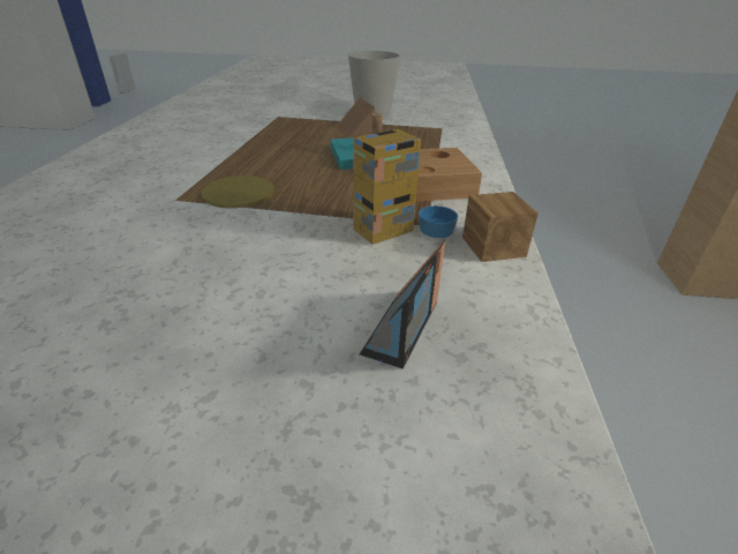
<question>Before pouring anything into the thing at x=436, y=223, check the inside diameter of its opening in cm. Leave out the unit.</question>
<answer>3.8</answer>
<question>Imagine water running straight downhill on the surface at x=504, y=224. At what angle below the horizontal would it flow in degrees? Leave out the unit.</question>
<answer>90</answer>
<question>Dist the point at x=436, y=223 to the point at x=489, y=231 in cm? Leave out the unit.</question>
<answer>6.1</answer>
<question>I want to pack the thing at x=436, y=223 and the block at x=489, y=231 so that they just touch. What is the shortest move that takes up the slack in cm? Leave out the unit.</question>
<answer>0.9</answer>
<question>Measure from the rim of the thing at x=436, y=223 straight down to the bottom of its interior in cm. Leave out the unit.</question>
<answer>1.4</answer>
